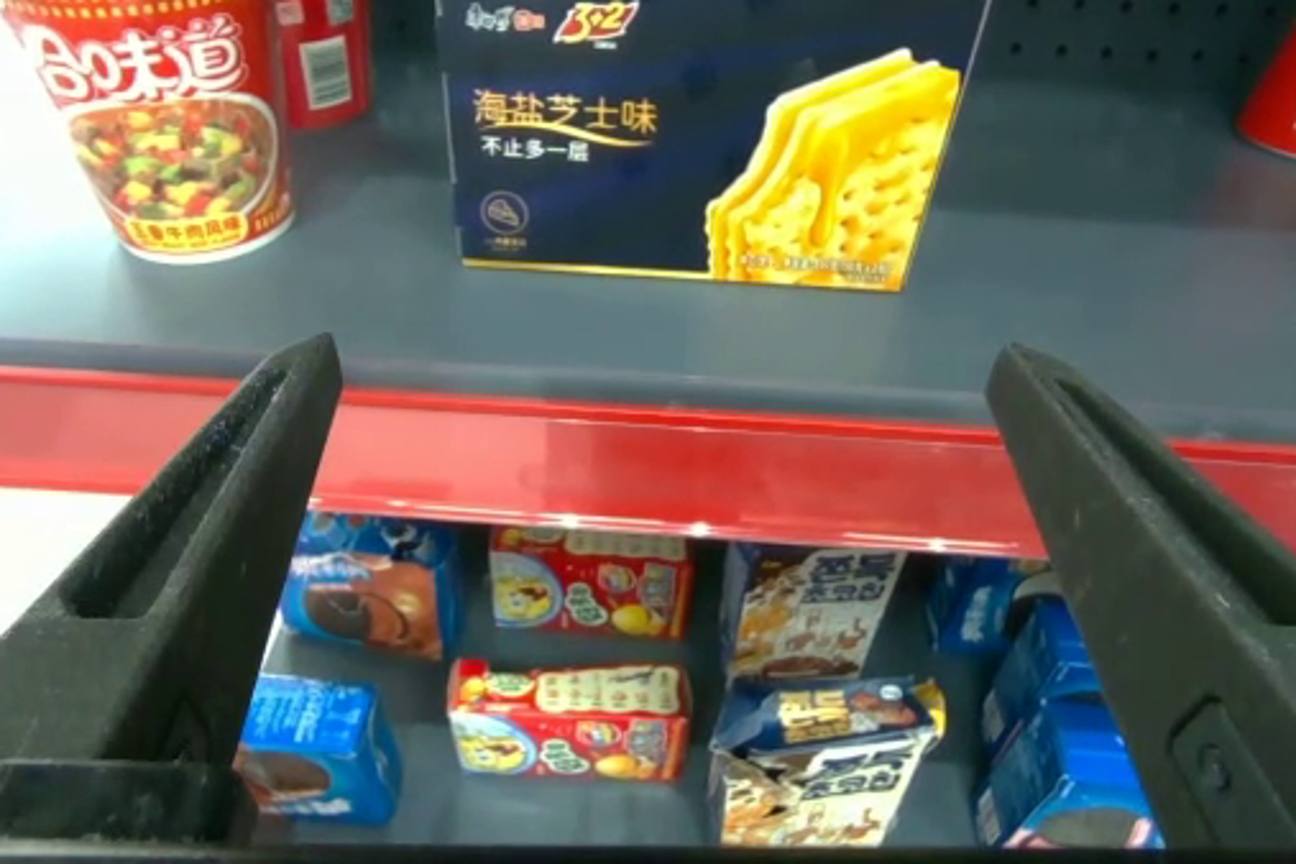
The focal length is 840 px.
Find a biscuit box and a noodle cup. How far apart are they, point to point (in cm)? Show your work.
Biscuit box: at (704, 88), depth ≈ 24.4 cm
Noodle cup: at (141, 19), depth ≈ 23.6 cm
Offset across the image ≈ 16.2 cm
Depth offset = 24.4 − 23.6 = 0.8 cm
Total distance = √(offset across the image² + depth offset²) = √(16.2² + 0.8²) = 16.2 cm
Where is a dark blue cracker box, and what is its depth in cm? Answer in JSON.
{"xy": [318, 760], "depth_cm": 47.9}
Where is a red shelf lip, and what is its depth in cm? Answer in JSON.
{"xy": [806, 479], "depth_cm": 23.9}
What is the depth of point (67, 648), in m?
0.073
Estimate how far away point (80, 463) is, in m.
0.263
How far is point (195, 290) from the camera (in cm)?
27.7
